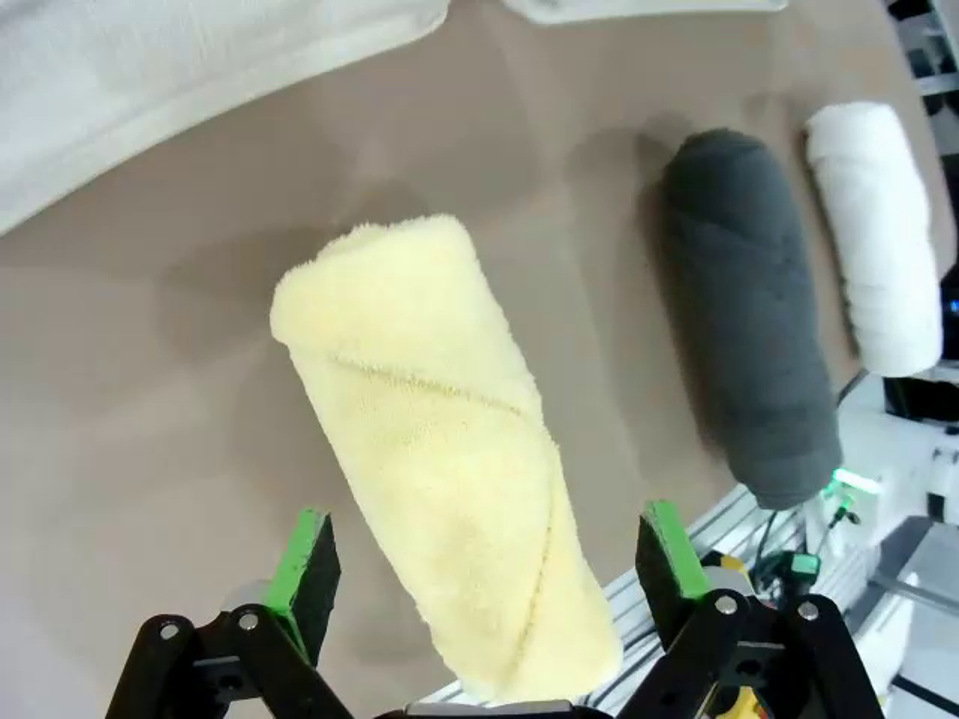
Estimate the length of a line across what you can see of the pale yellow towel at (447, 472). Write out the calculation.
Real span ≈ 7.7 cm
Edges: (363, 515), (545, 424)
Apparent span = sqrt((545 - 363)^2 + (515 - 424)^2) = 203 px
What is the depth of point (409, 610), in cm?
25.3
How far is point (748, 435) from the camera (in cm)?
26.8
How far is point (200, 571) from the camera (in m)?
0.213
